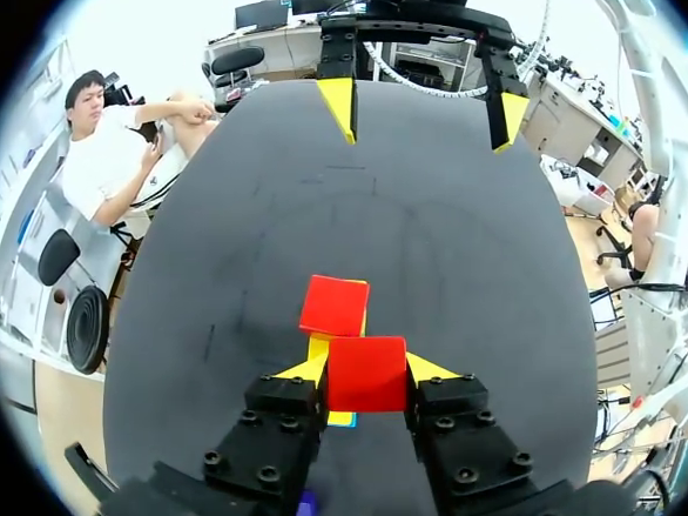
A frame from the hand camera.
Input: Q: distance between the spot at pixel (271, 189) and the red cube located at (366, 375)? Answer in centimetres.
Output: 29.5 centimetres
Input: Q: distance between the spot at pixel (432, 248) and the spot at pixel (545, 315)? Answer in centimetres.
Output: 17.3 centimetres
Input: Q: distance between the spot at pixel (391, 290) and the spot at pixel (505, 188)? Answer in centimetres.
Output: 26.6 centimetres
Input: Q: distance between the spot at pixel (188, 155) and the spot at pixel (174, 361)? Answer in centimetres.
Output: 88.6 centimetres
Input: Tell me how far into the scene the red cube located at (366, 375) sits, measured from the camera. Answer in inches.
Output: 3.5 inches
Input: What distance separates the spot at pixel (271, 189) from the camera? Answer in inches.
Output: 12.8 inches
